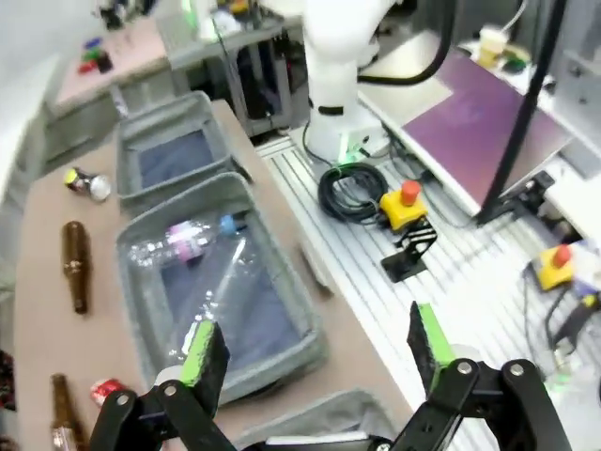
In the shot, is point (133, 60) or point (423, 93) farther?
point (133, 60)

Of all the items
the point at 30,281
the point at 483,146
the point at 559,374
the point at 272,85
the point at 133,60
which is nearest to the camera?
the point at 559,374

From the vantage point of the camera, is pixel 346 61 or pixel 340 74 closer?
pixel 346 61

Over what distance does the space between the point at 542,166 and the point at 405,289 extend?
445mm

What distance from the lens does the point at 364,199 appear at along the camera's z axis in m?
0.757

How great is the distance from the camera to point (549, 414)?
0.214 feet

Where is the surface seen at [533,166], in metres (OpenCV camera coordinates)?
(0.533, -0.146, 0.643)

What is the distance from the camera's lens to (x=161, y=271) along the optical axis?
1.718 feet

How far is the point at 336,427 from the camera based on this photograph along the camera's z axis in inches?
14.47

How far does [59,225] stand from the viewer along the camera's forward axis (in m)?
0.618

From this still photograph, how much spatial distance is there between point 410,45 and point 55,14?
10.054 feet

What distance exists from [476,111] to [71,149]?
2.711 m

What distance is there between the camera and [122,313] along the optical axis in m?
0.487

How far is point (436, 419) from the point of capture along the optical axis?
0.074 meters

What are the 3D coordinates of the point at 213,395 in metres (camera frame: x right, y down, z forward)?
(-0.033, 0.063, 0.117)

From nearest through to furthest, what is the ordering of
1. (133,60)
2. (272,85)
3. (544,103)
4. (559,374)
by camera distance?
(559,374) < (544,103) < (133,60) < (272,85)

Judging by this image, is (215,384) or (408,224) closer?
(215,384)

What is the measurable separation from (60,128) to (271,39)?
6.995 ft

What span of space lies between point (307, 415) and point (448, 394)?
0.295 metres

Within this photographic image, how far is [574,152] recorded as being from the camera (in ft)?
2.148

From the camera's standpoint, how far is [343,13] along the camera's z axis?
51.5 cm

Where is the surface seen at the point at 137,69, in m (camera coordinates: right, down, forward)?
(-0.781, -0.768, 1.375)

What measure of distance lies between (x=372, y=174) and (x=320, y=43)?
1.086 feet
